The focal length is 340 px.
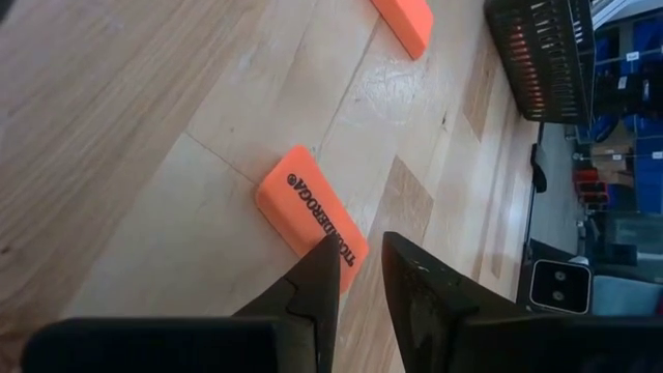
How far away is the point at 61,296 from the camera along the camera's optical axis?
0.244 feet

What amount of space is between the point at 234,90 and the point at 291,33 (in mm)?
35

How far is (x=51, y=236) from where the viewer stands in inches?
2.88

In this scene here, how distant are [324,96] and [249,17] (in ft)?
0.132

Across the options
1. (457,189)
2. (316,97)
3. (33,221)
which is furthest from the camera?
(457,189)

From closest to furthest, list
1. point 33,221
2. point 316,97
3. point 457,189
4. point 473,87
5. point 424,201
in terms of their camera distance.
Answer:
1. point 33,221
2. point 316,97
3. point 424,201
4. point 457,189
5. point 473,87

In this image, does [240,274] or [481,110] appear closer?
[240,274]

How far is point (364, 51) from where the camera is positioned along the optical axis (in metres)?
0.154

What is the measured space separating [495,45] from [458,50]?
0.302 feet

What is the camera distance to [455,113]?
0.749 ft

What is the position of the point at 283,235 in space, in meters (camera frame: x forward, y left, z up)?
(0.114, 0.017, -0.015)

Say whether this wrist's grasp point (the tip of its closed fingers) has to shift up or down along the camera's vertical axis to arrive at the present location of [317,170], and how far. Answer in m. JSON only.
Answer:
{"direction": "up", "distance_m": 0.026}

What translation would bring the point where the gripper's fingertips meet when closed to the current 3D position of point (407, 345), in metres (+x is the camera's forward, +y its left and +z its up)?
(-0.028, -0.008, -0.019)

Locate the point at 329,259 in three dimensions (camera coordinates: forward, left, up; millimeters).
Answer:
(84, 1, -17)

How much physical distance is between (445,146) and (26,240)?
205 millimetres

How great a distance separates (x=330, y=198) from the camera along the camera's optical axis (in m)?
0.121

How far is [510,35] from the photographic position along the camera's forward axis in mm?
291

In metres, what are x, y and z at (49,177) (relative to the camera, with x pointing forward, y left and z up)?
(0.073, 0.063, 0.003)

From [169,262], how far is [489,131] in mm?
264

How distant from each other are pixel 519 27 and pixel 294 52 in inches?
9.94

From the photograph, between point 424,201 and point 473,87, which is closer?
point 424,201

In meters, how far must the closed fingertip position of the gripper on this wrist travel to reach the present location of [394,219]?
0.066

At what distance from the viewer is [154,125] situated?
8.9 cm

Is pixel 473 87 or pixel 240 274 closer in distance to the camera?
pixel 240 274

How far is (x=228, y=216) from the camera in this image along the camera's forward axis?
0.342 ft

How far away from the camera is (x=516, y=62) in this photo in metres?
0.308

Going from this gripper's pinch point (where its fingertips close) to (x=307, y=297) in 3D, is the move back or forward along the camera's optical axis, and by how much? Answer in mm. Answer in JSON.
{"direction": "back", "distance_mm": 46}
